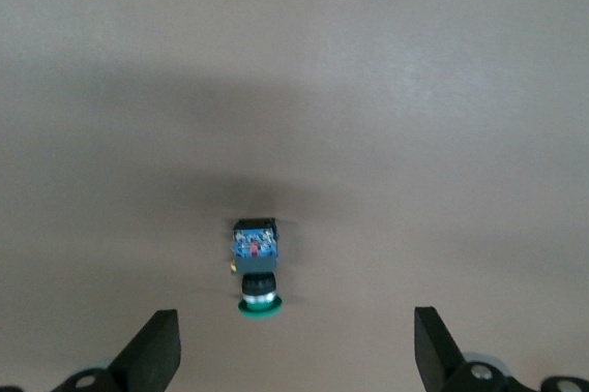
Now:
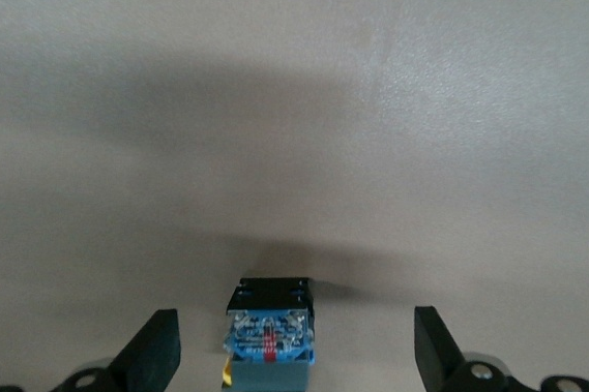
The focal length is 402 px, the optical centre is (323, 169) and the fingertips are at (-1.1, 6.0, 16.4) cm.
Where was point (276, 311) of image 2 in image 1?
[257, 230]
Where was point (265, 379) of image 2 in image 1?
[253, 266]
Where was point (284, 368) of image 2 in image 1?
[262, 260]
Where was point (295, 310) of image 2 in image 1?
[266, 230]
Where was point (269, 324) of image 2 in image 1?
[253, 237]
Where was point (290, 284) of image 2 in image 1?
[265, 220]
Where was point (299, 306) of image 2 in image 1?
[267, 225]
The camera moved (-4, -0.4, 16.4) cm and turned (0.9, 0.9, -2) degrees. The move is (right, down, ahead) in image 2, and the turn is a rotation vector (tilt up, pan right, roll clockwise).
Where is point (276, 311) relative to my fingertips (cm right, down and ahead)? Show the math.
Same point in image 1: (257, 230)
Lens distortion: small
Corrected for the turn = (257, 230) rotated by (-0.9, -0.9, 2) degrees = (248, 234)
Disparity in y = 234 − 311 = -77 px
Pixels from centre = 234 − 169 = 65 px
Depth = (focal length × move down − pixels from centre × move ahead) / disparity = (402 × (-0.4) − 65 × 16.4) / (-77) = (-160.8 − 1066) / (-77) = -1226.8 / (-77) = 15.9 cm
Right of the camera = (x − centre x) × depth / focal length = (276 − 323) × 15.9 / 402 = -1.9 cm
Down from the camera = (y − centre y) × depth / focal length = (311 − 169) × 15.9 / 402 = 5.6 cm
Offset = (right, down, depth) − fingertips = (-1.9, 5.6, 15.9) − (-1.1, 6.0, 16.4) = (-0.8, -0.4, -0.5) cm
If I closed now, would that point be between the fingertips? yes
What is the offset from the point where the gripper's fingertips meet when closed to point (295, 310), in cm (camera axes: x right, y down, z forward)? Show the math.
Same point in image 1: (266, 230)
Lens distortion: small
Corrected for the turn = (266, 230) rotated by (-0.9, -0.9, 2) degrees = (257, 234)
Disparity in y = 234 − 310 = -76 px
Pixels from centre = 234 − 169 = 65 px
Depth = (focal length × move down − pixels from centre × move ahead) / disparity = (402 × (-0.4) − 65 × 16.4) / (-76) = (-160.8 − 1066) / (-76) = -1226.8 / (-76) = 16.1 cm
Right of the camera = (x − centre x) × depth / focal length = (295 − 323) × 16.1 / 402 = -1.1 cm
Down from the camera = (y − centre y) × depth / focal length = (310 − 169) × 16.1 / 402 = 5.6 cm
Offset = (right, down, depth) − fingertips = (-1.1, 5.6, 16.1) − (-1.1, 6.0, 16.4) = (0.0, -0.4, -0.3) cm
If I closed now, would that point be between the fingertips? yes
